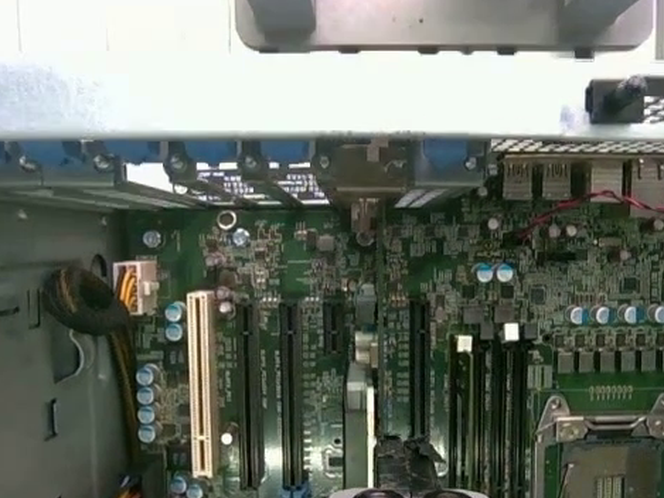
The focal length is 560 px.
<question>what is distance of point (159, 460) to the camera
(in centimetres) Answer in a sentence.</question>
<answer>The camera sees point (159, 460) at a depth of 26.2 centimetres.</answer>
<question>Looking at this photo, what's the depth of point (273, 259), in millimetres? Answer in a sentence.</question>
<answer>The depth of point (273, 259) is 268 millimetres.</answer>
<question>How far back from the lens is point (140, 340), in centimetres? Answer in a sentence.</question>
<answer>Point (140, 340) has a depth from the camera of 27.0 centimetres.</answer>
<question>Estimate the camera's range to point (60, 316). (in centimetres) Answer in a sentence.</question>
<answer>Point (60, 316) has a depth from the camera of 20.6 centimetres.</answer>
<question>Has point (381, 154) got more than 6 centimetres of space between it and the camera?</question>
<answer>yes</answer>
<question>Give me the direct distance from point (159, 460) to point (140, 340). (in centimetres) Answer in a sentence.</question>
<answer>The distance of point (159, 460) from point (140, 340) is about 5.7 centimetres.</answer>
